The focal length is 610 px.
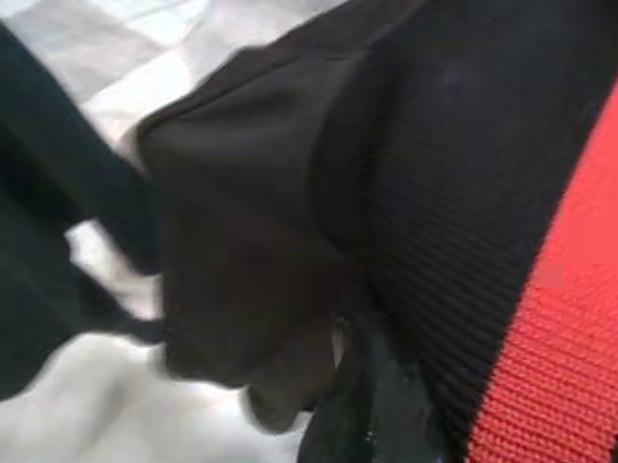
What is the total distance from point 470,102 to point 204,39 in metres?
1.175

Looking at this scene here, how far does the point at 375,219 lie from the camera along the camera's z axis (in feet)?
0.297

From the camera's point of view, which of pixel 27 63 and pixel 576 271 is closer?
pixel 576 271

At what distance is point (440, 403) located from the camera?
0.211 ft

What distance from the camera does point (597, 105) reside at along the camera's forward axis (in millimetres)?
81

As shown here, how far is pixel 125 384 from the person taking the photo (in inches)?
34.18

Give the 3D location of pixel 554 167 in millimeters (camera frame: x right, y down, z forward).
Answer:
(32, -8, 76)

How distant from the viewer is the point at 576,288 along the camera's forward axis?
0.064 m

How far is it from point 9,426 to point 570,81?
93.3cm

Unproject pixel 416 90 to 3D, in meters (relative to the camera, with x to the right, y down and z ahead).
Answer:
(0.018, -0.023, 0.099)

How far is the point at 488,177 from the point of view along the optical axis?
0.079m

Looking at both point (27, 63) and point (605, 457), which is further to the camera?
point (27, 63)

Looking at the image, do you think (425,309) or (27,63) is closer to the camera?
(425,309)

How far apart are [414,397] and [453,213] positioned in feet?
0.085

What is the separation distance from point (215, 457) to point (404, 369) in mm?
807

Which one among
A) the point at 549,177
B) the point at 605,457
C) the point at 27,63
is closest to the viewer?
the point at 605,457

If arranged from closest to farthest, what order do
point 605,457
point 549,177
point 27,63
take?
point 605,457 < point 549,177 < point 27,63

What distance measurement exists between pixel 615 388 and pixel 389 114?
5.8cm

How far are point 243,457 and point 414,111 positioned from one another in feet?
2.584

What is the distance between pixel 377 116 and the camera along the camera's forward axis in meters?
0.101

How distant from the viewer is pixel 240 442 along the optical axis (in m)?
0.816

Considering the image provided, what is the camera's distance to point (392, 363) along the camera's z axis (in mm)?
69

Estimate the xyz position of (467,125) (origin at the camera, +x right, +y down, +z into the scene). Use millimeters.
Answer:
(24, -16, 88)
